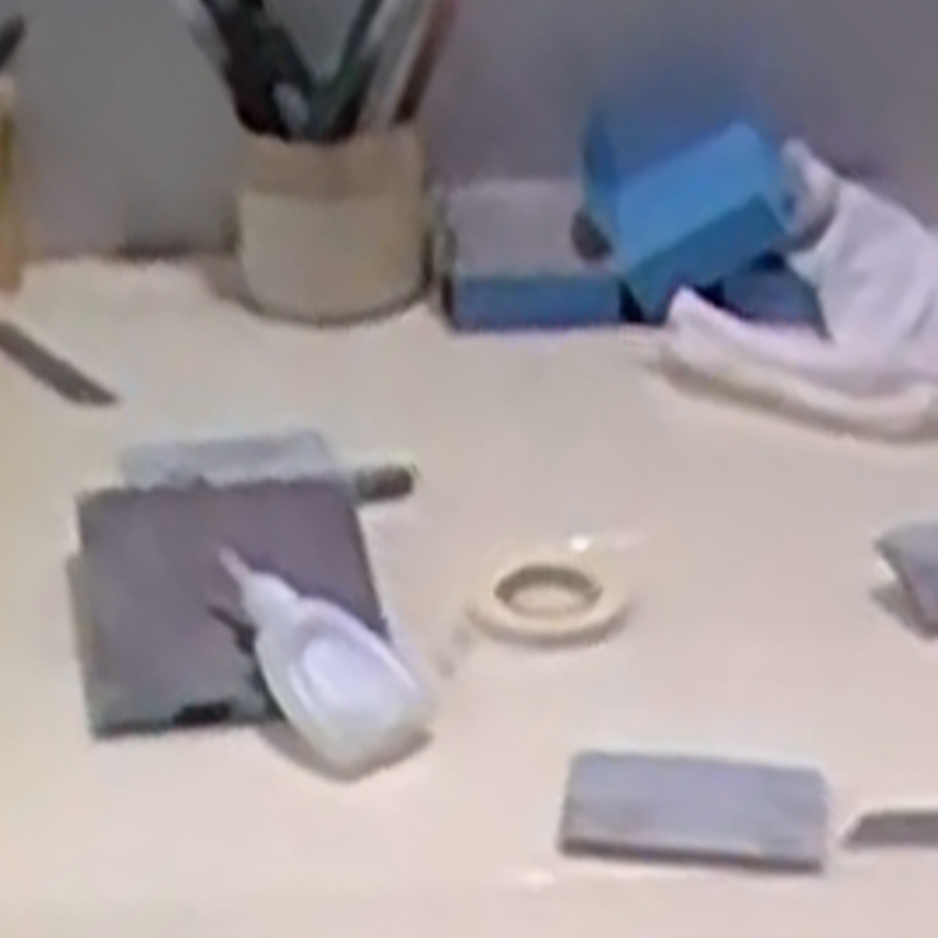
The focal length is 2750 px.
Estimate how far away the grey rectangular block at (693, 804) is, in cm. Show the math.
Edges: (563, 799), (829, 821)
Physical span ≈ 8.0 cm
Span in pixels = sqrt((829 - 563)^2 + (821 - 799)^2) = 267 px
Depth = focal length * physical span / span in pixels = 2750 * 8.0 / 267 = 82.4 cm
